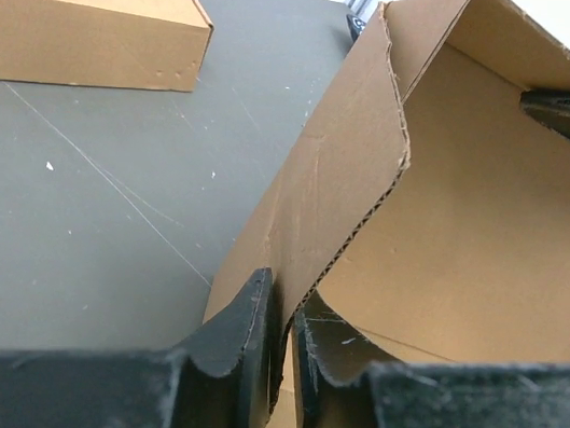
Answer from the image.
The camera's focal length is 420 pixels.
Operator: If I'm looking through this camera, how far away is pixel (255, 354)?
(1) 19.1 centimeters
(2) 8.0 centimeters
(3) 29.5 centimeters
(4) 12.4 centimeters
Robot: (2) 8.0 centimeters
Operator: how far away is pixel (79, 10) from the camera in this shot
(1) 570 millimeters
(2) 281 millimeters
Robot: (2) 281 millimeters
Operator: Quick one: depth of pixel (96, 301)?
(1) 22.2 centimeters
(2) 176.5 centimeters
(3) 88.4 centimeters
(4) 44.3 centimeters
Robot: (1) 22.2 centimeters
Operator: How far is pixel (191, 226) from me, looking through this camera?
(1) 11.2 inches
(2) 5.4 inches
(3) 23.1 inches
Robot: (1) 11.2 inches
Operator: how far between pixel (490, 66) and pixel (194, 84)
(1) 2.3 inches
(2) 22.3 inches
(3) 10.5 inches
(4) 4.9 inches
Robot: (3) 10.5 inches
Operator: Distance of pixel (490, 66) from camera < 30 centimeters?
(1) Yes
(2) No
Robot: (1) Yes
